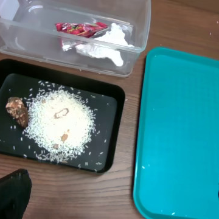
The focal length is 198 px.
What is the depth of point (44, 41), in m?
0.40
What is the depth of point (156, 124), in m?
0.45
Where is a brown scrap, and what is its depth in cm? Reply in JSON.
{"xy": [17, 109], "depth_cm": 37.7}
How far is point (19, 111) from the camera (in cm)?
37.5
